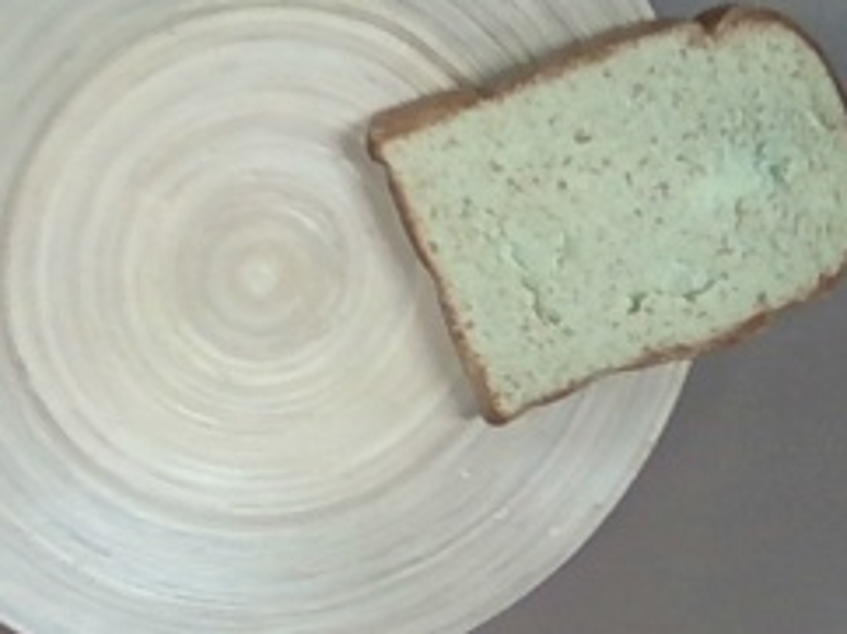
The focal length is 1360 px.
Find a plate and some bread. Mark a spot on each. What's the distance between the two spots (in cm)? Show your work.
Plate: pixel (145, 380), depth: about 48.9 cm
Bread: pixel (610, 211), depth: about 44.7 cm
Offset across the image: about 16.5 cm
Depth offset = 48.9 - 44.7 = 4.2 cm
Total distance = sqrt(offset across the image^2 + depth offset^2) = sqrt(16.5^2 + 4.2^2) = 17.0 cm
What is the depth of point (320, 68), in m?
0.456
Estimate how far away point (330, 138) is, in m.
0.468
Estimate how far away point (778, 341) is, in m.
0.533
